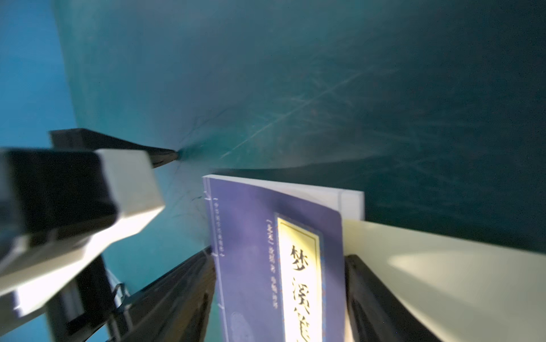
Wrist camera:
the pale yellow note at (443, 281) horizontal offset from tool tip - 74 millimeters right
